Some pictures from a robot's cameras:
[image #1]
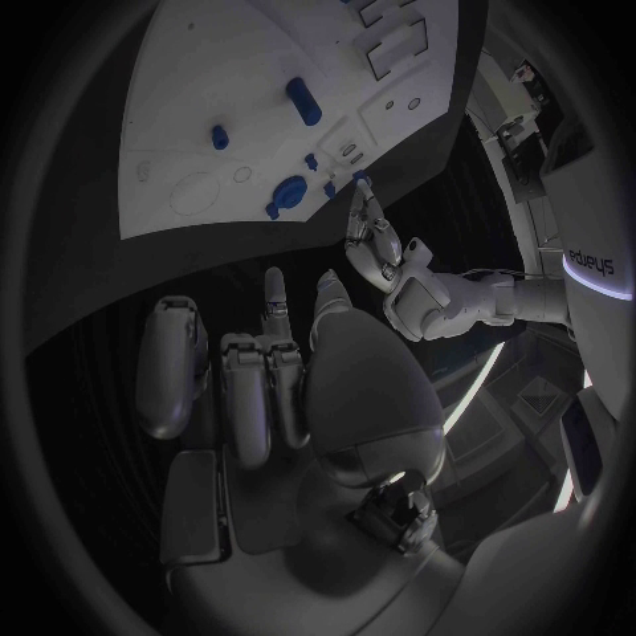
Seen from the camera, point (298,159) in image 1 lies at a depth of eight inches.
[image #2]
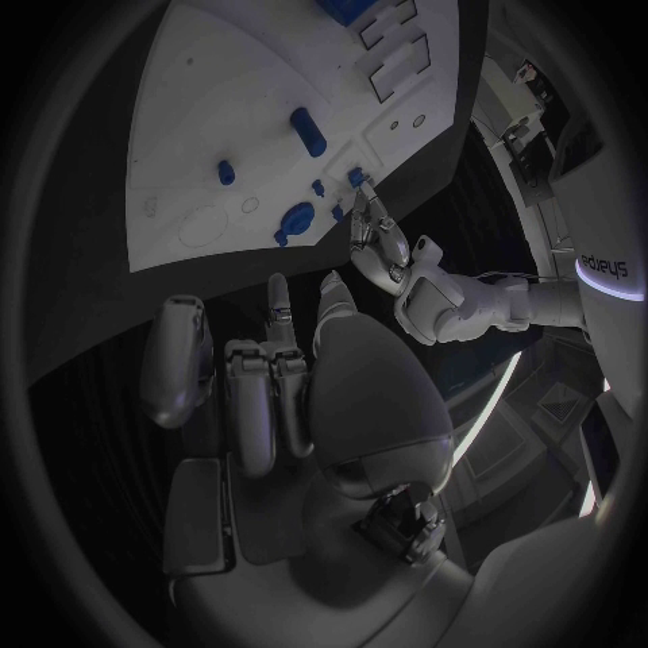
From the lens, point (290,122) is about five inches away.
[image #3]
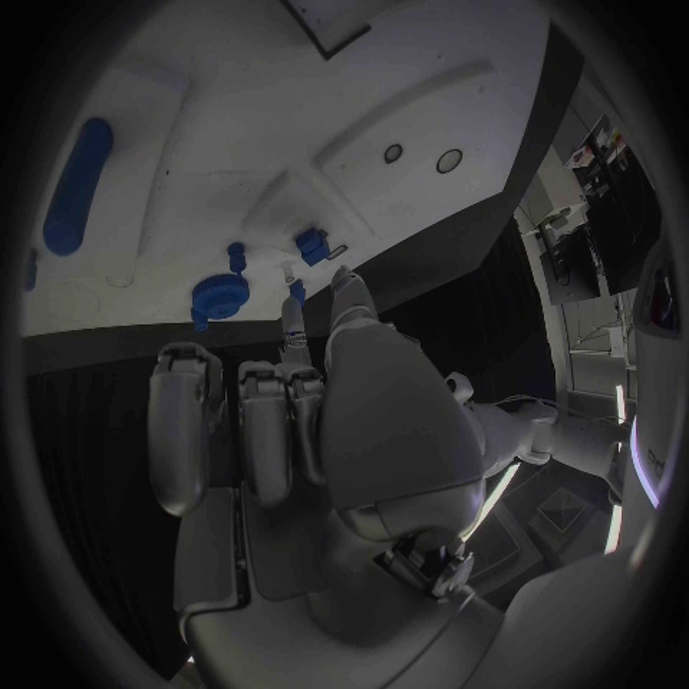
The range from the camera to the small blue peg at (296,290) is nine inches.
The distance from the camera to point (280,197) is four inches.
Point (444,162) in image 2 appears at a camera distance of fourteen inches.
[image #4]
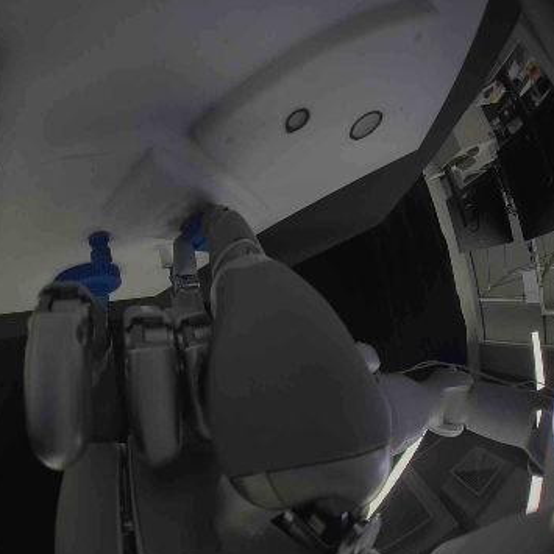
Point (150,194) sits three inches from the camera.
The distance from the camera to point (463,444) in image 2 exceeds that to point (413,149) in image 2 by thirty-one inches.
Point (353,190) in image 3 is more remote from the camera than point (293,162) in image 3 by one inch.
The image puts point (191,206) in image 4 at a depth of five inches.
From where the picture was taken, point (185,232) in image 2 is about seven inches away.
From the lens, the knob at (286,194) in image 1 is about ten inches away.
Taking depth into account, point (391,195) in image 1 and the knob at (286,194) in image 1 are twenty inches apart.
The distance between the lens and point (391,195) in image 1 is twenty-two inches.
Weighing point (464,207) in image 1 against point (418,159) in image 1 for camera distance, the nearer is point (418,159) in image 1.
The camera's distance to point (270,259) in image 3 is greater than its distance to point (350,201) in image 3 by two inches.
